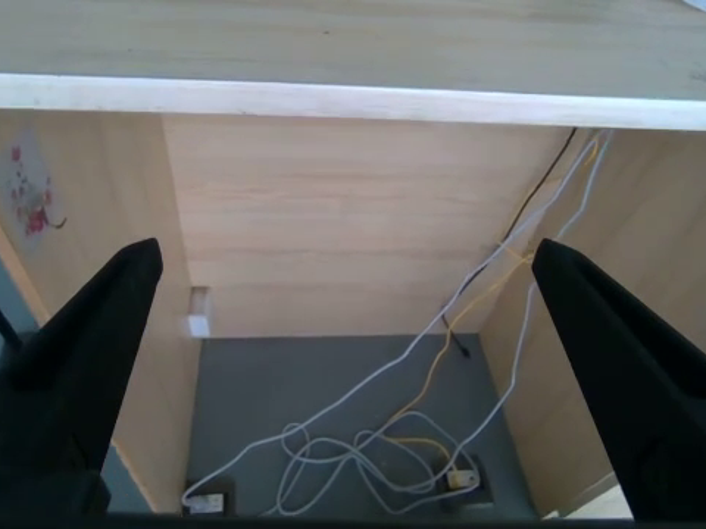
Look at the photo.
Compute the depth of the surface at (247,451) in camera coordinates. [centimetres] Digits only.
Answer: 107
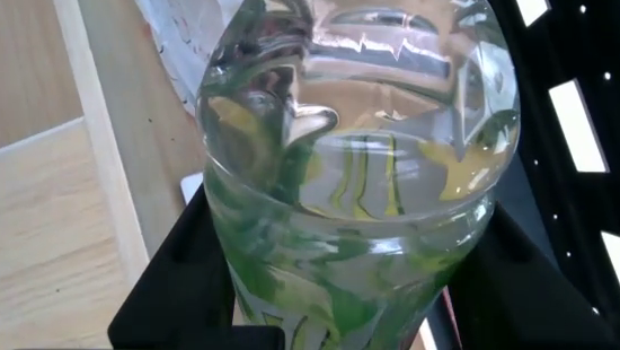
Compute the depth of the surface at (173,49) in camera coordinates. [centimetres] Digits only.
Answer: 34
